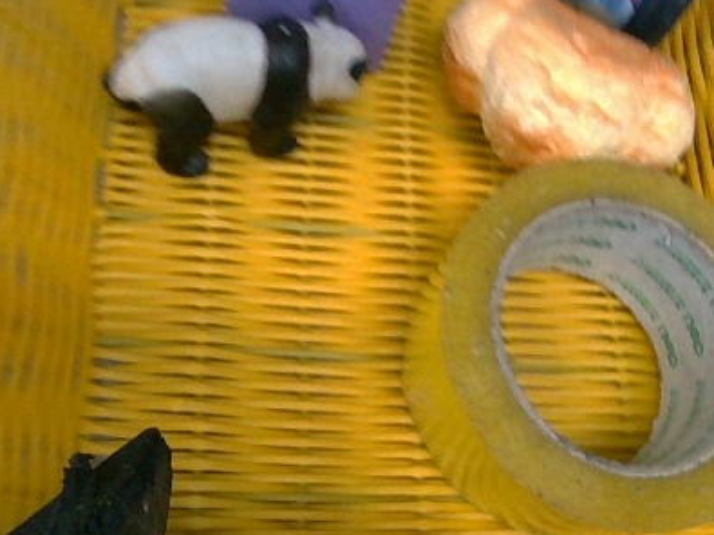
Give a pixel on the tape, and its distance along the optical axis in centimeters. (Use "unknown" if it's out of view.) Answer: column 610, row 347, 25.1 cm
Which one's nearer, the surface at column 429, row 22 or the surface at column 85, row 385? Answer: the surface at column 85, row 385
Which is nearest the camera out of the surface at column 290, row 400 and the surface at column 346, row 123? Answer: the surface at column 290, row 400
